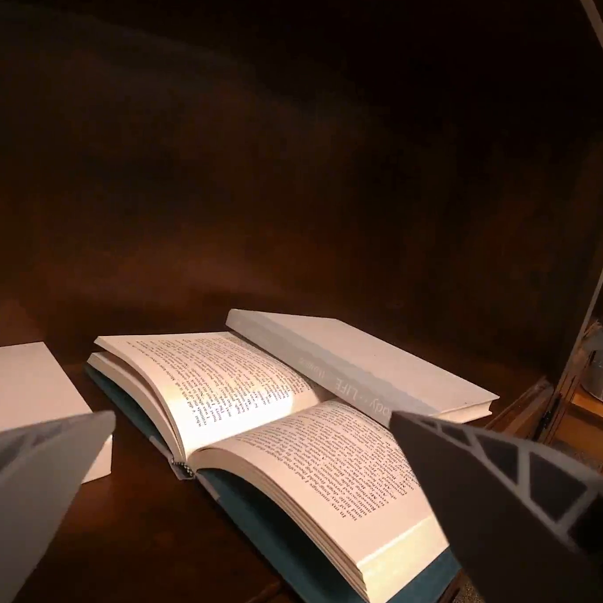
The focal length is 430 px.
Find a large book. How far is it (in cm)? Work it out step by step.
Location: (226, 405)
Edge pixels: (143, 335), (438, 555)
Size in pixels = √((438 − 143)² + (555 − 335)²) = 368 px
Actual size ≈ 28.1 cm
Distance from the camera = focal length × actual size ÷ size in pixels = 430 × 28.1 ÷ 368 = 32.8 cm
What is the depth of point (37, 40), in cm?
29.5
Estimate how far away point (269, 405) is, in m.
0.354
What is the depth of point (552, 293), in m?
0.591
